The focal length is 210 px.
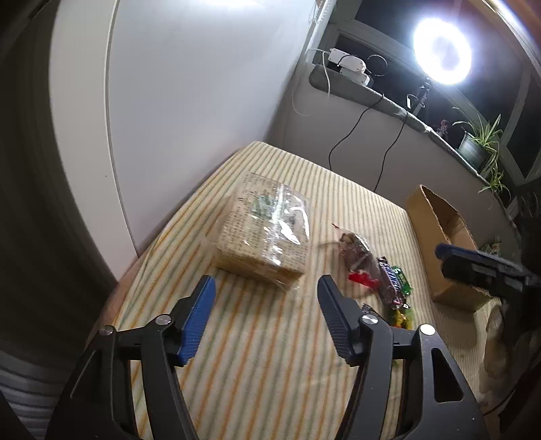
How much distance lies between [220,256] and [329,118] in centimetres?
58.7

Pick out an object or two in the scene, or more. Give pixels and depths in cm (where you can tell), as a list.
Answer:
- potted plant [479,142]
- striped cloth [270,338]: 14.6 cm
- windowsill [389,102]: 47.9 cm

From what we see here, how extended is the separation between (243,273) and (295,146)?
585mm

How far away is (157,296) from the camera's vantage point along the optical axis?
0.463 ft

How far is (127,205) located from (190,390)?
151 millimetres

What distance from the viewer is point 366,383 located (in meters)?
0.042

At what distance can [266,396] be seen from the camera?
0.368ft

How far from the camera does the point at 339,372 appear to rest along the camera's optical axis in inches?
5.36

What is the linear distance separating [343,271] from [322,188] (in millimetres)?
152

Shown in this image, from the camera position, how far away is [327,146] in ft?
2.045

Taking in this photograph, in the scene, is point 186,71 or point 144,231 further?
point 144,231

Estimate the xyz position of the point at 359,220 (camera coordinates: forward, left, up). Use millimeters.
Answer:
(295, -141, 6)

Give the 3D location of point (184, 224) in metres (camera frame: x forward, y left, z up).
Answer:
(0.198, 0.084, 0.000)

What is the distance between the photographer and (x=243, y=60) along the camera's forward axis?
21.1 cm

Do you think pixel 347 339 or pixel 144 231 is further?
pixel 144 231

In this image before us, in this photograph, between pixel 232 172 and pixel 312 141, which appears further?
pixel 312 141

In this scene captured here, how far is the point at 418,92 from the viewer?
49.5cm

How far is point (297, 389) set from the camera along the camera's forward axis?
0.394 feet
